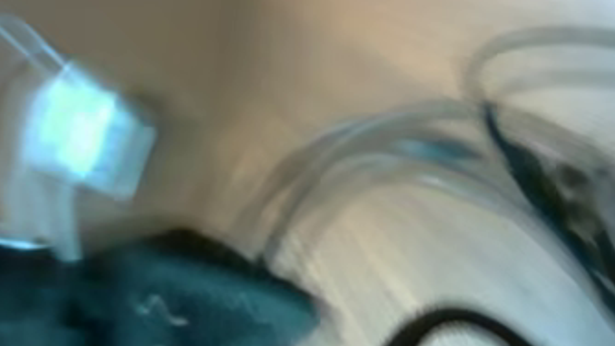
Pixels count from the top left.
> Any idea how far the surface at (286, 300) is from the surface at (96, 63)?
Measured point to point, the surface at (286, 300) and the surface at (96, 63) are 27.5 inches apart.
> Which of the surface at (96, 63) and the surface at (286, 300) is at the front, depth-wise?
Of the surface at (96, 63) and the surface at (286, 300), the shallower in depth is the surface at (286, 300).
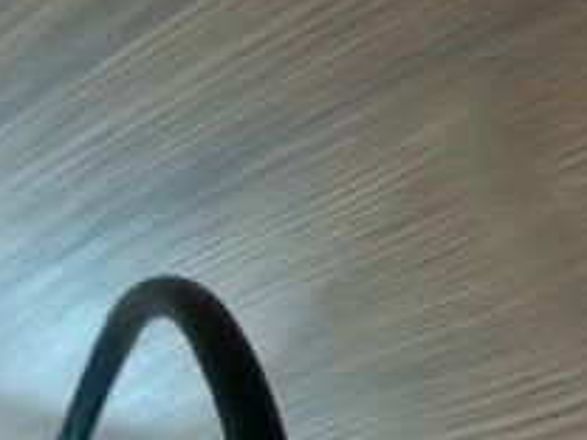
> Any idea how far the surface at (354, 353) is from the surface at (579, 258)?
Measured point to point, the surface at (354, 353) and the surface at (579, 258) are 2.1 inches apart.
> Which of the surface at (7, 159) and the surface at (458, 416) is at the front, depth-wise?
Of the surface at (7, 159) and the surface at (458, 416), the shallower in depth is the surface at (458, 416).
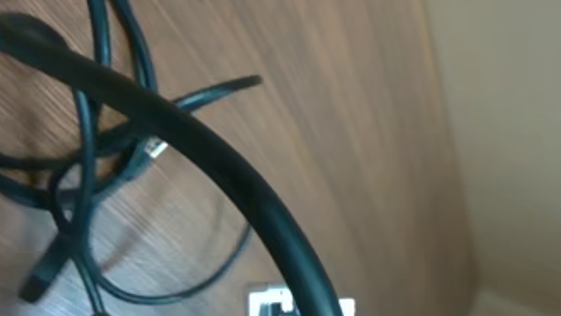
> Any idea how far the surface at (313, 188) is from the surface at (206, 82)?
Measured point to point, the surface at (313, 188) and the surface at (206, 82) are 6.8 inches apart.
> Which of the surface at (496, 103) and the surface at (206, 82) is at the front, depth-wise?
Of the surface at (496, 103) and the surface at (206, 82), the shallower in depth is the surface at (206, 82).
